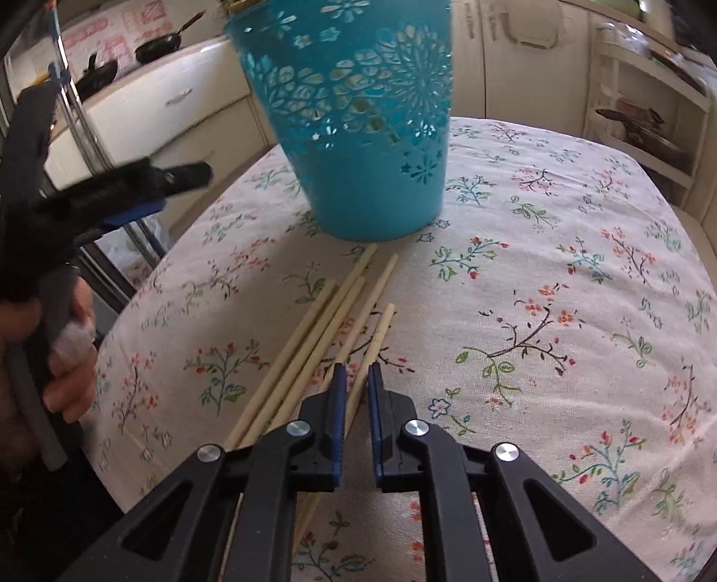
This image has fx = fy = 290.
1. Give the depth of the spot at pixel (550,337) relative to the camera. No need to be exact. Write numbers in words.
one hundred twenty-one millimetres
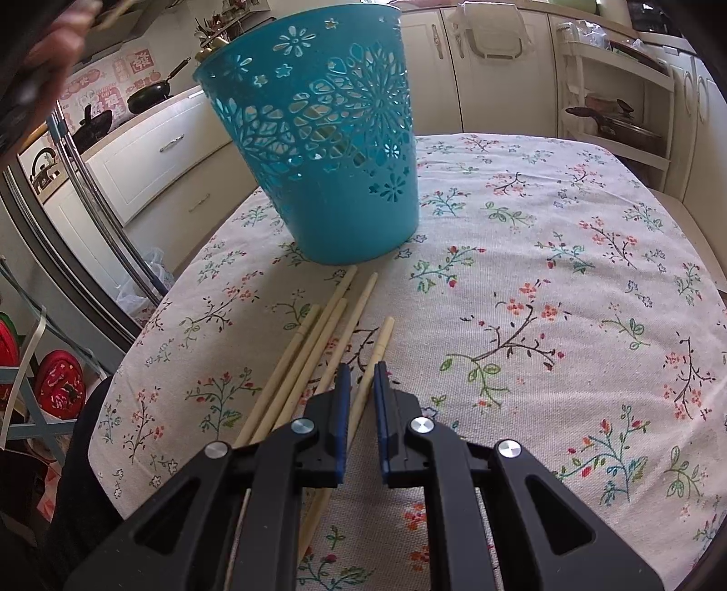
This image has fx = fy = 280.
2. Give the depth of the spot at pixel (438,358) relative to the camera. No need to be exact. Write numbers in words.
one hundred twenty-eight millimetres
